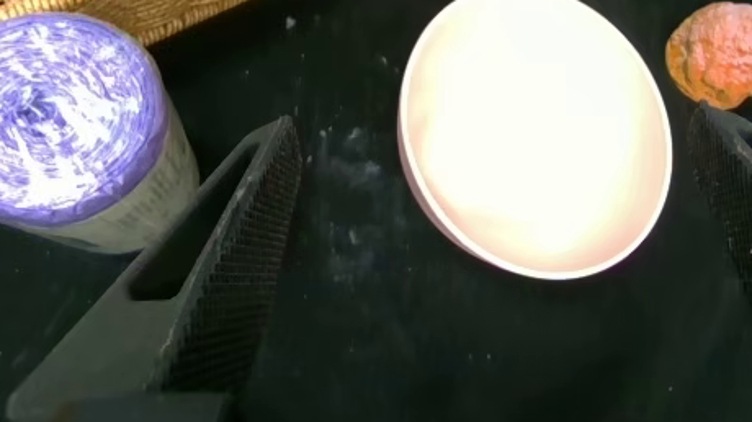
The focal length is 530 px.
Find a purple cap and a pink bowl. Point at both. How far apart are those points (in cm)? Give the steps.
Purple cap: at (53, 105), depth ≈ 14.9 cm
Pink bowl: at (535, 141), depth ≈ 31.9 cm
Difference across the image ≈ 16.4 cm
Depth difference = 31.9 - 14.9 = 17.0 cm
Distance = √(difference across the image² + depth difference²) = √(16.4² + 17.0²) = 23.6 cm
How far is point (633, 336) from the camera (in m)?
0.325
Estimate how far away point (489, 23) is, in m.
0.280
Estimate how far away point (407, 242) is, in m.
0.291
